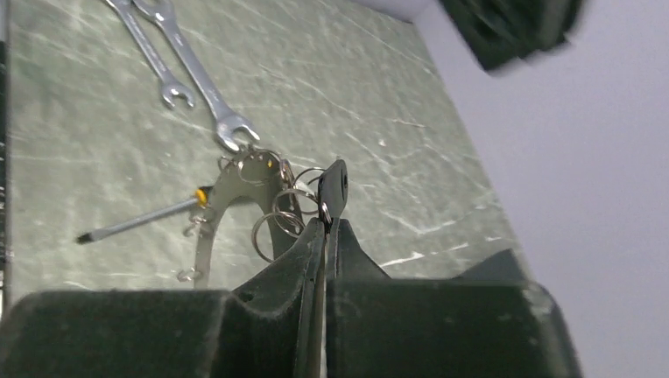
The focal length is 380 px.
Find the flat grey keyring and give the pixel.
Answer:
(214,213)

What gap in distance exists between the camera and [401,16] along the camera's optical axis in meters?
0.86

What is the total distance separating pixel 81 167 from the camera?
0.33m

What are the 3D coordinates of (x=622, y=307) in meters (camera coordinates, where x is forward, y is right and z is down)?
(0.572, 0.445, 0.183)

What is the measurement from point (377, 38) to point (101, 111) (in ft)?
1.70

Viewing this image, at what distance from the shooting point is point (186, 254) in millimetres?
344

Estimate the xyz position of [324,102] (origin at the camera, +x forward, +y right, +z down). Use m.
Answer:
(0.545, -0.014, -0.124)

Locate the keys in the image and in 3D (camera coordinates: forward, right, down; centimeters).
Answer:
(333, 186), at (15.6, 0.0, -0.1)

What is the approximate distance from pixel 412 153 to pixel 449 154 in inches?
4.13

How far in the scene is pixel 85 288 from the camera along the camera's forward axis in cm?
29.0

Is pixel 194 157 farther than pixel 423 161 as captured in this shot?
No

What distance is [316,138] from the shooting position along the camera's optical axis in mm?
503

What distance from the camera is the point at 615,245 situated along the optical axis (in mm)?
577

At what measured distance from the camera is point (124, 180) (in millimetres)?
340

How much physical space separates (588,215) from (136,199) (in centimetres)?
64.9

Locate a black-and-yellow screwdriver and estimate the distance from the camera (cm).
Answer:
(137, 222), 32.8 cm

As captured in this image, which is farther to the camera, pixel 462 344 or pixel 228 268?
pixel 228 268

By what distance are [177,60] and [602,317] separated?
72.0 cm

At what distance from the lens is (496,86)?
0.72m

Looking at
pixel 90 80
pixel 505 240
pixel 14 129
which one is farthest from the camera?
pixel 505 240
